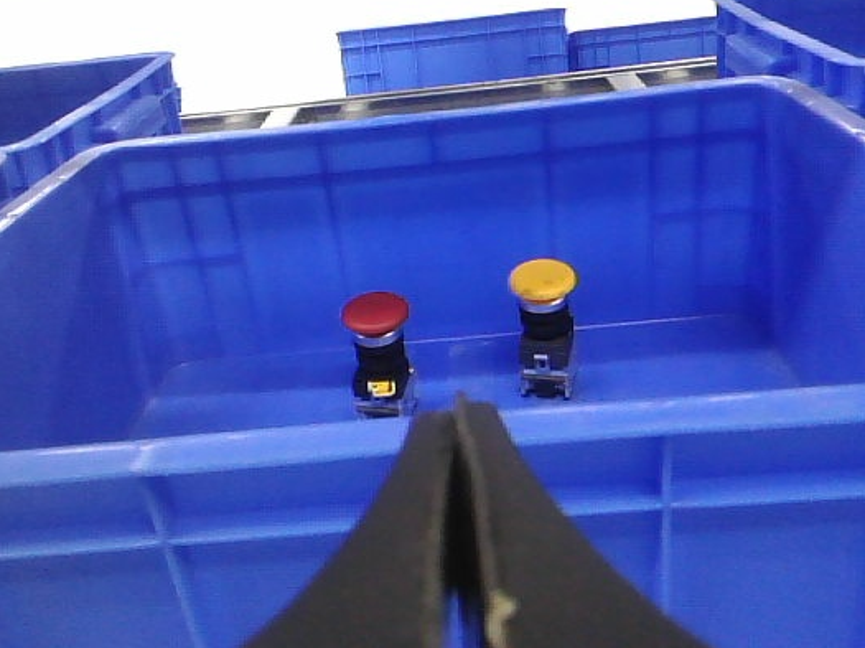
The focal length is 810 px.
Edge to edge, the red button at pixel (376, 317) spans 3.9 centimeters.
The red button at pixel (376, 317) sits 45.8 centimeters from the camera.
